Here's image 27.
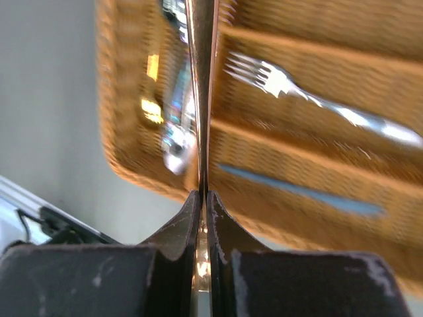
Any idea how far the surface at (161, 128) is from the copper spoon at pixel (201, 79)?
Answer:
24.4 cm
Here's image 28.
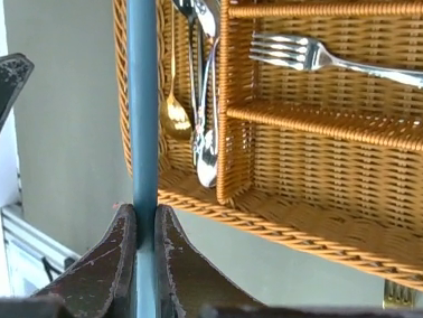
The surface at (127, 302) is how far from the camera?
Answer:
7.1 cm
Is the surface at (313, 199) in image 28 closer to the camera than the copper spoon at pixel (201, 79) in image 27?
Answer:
No
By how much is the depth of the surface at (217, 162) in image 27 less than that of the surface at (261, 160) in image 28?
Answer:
10.9 cm
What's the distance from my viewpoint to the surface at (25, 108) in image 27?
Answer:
45.1 cm
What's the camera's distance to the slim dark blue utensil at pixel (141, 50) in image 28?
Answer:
11.9 cm
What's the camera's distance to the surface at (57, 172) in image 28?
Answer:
67.1 cm
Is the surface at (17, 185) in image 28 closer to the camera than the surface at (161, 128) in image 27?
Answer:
No
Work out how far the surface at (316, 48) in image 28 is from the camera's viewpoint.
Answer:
37.3 cm
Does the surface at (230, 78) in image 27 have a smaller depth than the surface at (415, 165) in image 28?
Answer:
Yes
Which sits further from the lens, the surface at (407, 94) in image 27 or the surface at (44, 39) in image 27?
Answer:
The surface at (44, 39) in image 27
